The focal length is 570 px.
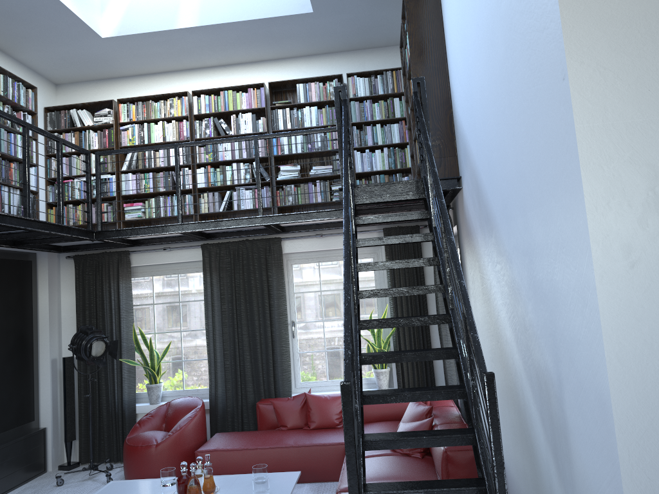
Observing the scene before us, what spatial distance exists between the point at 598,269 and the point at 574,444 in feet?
2.56

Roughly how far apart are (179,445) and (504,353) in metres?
3.62

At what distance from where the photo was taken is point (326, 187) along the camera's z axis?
6331mm

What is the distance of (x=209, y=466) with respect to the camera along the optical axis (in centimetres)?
441

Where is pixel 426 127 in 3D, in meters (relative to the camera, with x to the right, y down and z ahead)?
(0.68, -0.68, 4.03)

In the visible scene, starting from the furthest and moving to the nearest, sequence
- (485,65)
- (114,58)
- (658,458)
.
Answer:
(114,58) > (485,65) > (658,458)

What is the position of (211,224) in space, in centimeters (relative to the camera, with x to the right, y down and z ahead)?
(-119, 1, 573)

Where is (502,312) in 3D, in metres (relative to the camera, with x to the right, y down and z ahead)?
(0.99, 0.51, 3.28)

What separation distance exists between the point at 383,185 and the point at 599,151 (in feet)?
8.61

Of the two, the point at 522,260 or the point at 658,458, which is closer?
the point at 658,458

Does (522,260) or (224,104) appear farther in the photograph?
(224,104)

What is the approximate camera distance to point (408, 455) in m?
4.54

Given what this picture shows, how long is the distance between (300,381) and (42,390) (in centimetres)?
290

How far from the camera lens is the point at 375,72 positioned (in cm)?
645

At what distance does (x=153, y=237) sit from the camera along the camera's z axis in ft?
21.8

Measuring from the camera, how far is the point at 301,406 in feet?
19.0

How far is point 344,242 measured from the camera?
3.13 m

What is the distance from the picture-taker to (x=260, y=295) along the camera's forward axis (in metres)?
6.44

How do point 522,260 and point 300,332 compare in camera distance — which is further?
point 300,332

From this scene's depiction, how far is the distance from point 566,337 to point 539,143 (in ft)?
2.47

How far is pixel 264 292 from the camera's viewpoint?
640cm

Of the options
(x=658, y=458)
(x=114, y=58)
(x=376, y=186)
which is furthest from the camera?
(x=114, y=58)

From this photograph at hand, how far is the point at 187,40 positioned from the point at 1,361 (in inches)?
152
